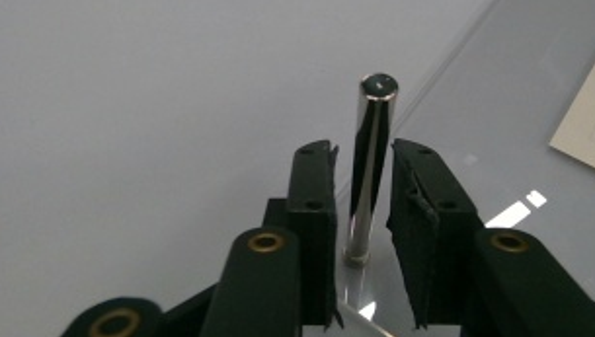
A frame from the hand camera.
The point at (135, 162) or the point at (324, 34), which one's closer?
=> Depth-wise, of the point at (324, 34) and the point at (135, 162), the nearer is the point at (135, 162).
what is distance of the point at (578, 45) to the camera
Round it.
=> From the viewpoint of this photo, the point at (578, 45) is 0.16 m away.
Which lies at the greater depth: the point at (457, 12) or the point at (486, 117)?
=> Between the point at (457, 12) and the point at (486, 117), the object deeper in the scene is the point at (457, 12).
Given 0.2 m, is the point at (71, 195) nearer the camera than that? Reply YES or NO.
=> YES.
